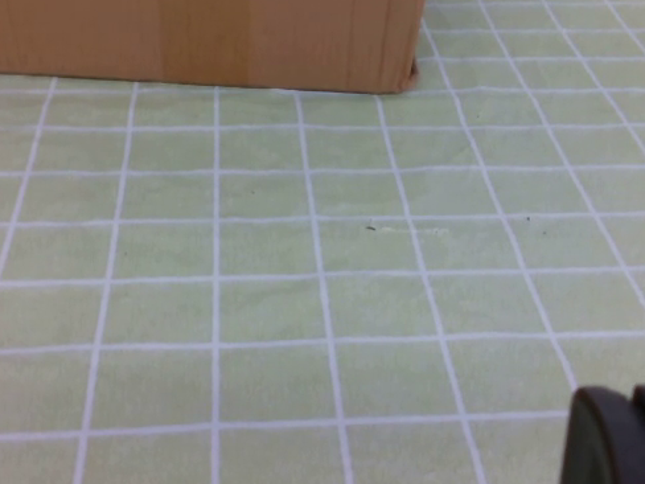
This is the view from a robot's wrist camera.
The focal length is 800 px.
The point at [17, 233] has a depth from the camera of 38.0 centimetres.
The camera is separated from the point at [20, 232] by 38.1 centimetres.
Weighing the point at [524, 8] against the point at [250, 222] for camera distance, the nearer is the point at [250, 222].
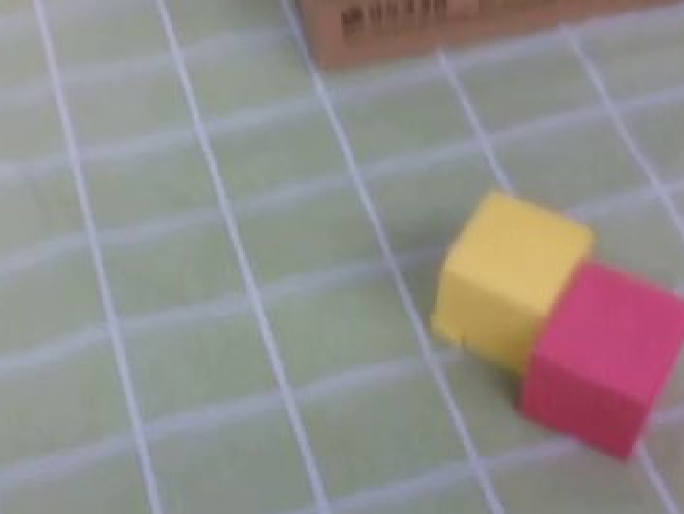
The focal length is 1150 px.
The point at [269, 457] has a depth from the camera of 35.6 centimetres.
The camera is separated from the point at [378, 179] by 42.4 centimetres.
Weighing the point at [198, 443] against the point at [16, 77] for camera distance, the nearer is the point at [198, 443].
